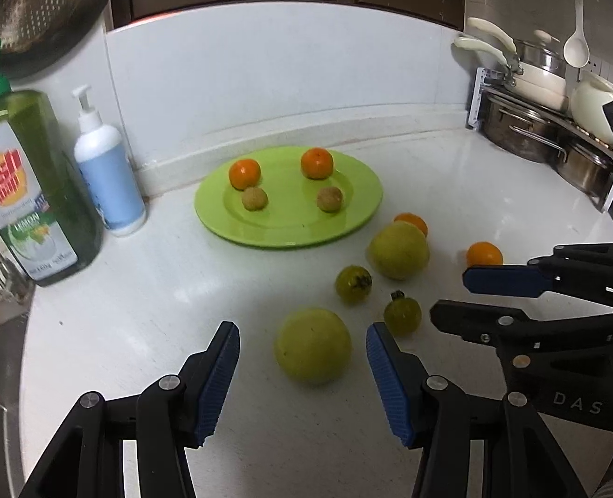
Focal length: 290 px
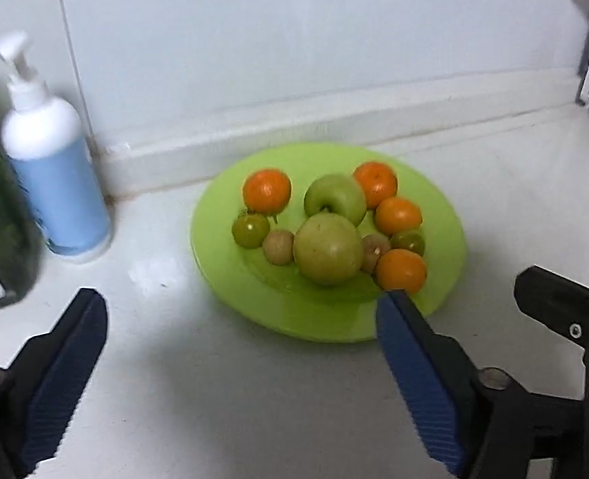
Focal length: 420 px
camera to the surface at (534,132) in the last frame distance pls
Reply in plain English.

The surface at (534,132) in the last frame sits about 49.9cm away.

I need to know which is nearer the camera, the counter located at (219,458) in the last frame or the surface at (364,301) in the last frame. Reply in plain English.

The counter located at (219,458) in the last frame sits closer.

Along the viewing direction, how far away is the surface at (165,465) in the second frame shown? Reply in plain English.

That's 21.5cm.

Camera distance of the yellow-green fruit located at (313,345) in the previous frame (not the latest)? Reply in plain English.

The yellow-green fruit located at (313,345) in the previous frame (not the latest) sits about 15.8cm away.

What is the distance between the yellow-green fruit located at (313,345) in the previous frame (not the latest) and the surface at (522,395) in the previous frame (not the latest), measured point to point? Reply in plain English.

11.7cm

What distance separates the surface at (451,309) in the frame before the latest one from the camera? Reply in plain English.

Roughly 13.1cm.

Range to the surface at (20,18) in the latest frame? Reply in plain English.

The camera is 24.1cm from the surface at (20,18) in the latest frame.

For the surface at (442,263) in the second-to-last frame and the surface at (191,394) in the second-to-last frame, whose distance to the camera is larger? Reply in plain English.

The surface at (442,263) in the second-to-last frame is the more distant one.

